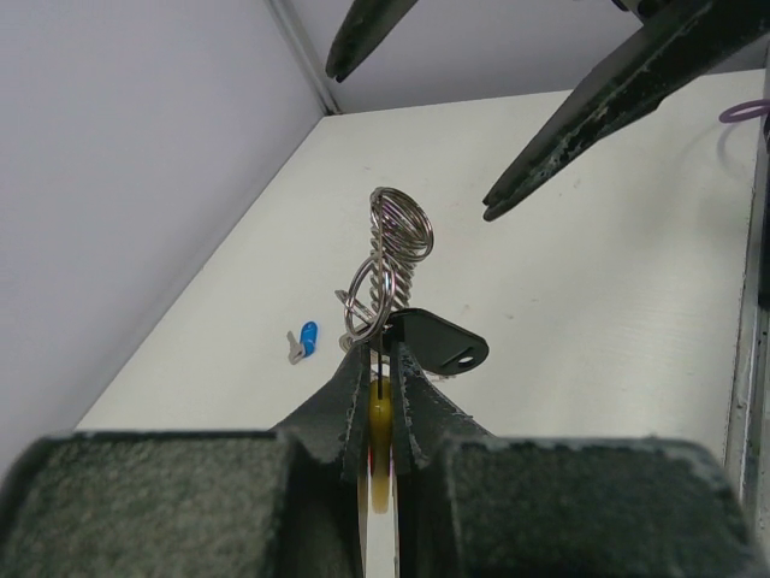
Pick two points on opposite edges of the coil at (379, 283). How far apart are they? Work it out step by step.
Actual span ≈ 4.6 cm
Edge pixels: (358, 343), (410, 198)
Span in the image = √((410 − 358)² + (343 − 198)²) = 154 px
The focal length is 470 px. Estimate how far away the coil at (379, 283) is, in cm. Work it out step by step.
Depth = focal length × actual span ÷ span in the image = 470 × 4.6 ÷ 154 = 14.0 cm
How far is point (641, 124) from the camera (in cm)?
57.1
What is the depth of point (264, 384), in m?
0.544
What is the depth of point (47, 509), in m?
0.031
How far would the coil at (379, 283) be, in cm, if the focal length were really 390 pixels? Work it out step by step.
Depth = focal length × actual span ÷ span in the image = 390 × 4.6 ÷ 154 = 11.6 cm
